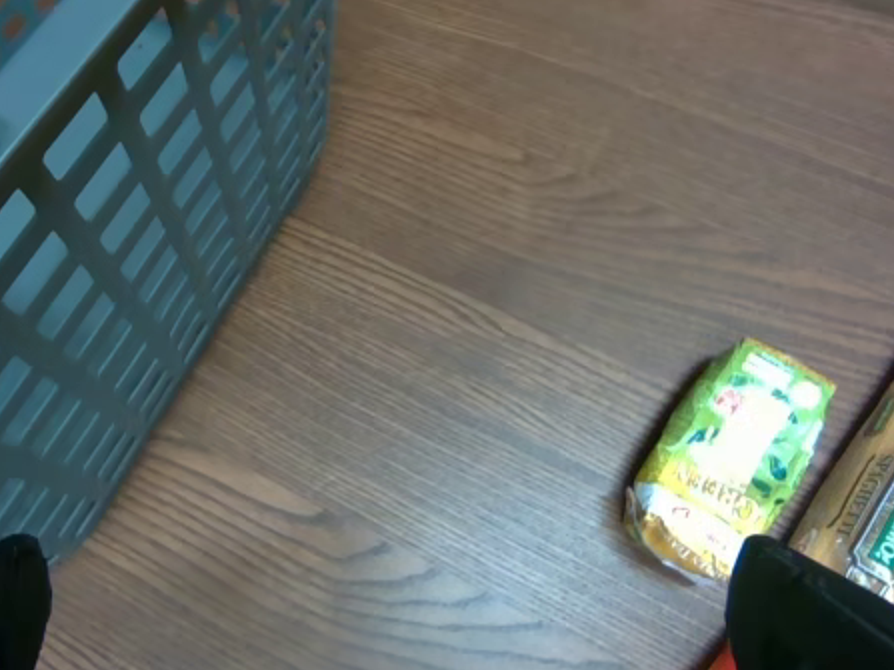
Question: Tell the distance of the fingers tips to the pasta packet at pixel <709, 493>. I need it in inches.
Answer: 12.2 inches, roughly.

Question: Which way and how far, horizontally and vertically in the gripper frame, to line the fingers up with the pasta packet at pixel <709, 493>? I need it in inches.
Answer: The gripper should go 7.0 inches right and 5.9 inches down.

